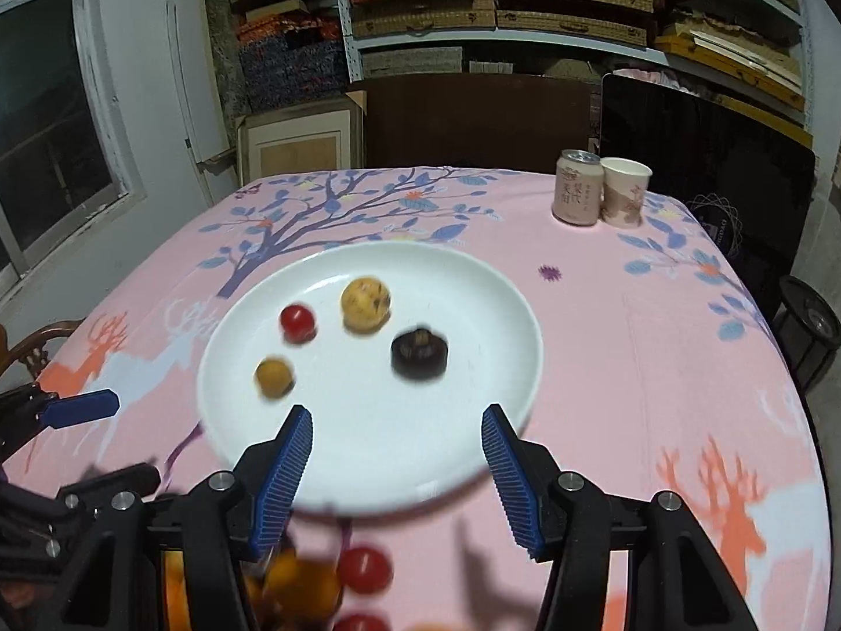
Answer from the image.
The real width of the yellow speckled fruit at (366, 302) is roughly 4.0 centimetres.
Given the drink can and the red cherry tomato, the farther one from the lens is the drink can.
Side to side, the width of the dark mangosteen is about 4.0 centimetres.
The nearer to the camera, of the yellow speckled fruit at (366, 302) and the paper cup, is the yellow speckled fruit.
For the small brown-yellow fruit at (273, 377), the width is 3.0 centimetres.
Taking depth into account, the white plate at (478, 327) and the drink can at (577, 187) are 25.2 centimetres apart.
